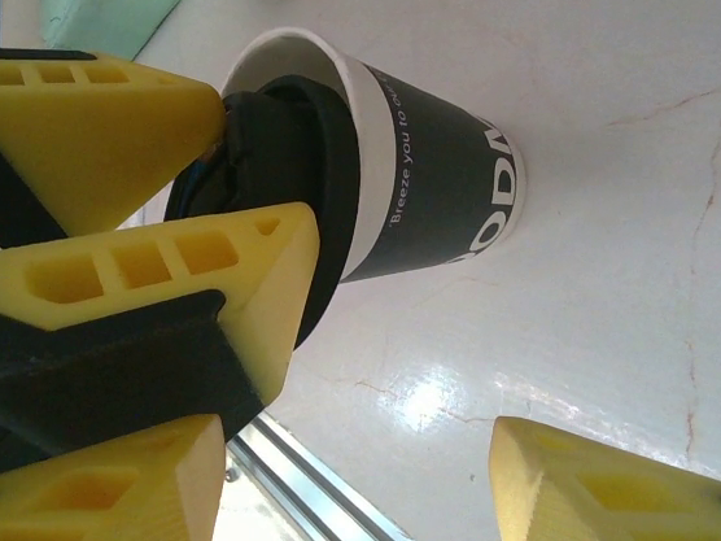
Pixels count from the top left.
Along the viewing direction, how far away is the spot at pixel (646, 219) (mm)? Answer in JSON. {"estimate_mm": 180}
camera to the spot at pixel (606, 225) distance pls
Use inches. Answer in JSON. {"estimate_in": 7.5}
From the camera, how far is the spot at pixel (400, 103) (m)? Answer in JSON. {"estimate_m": 0.149}
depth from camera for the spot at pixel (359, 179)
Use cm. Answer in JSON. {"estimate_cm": 12.9}
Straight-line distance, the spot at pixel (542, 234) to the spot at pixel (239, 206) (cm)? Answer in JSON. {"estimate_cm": 13.6}
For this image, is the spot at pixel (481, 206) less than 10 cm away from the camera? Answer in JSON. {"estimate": false}
